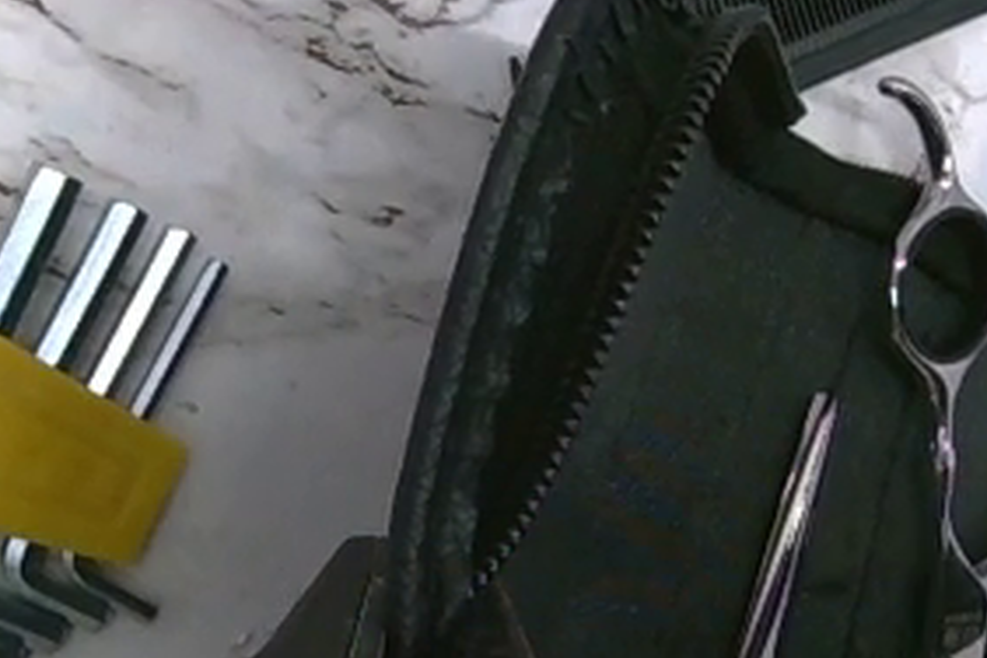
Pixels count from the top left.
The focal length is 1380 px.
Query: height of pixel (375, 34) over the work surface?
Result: Roughly 0 mm.
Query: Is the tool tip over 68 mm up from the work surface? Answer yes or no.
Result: No.
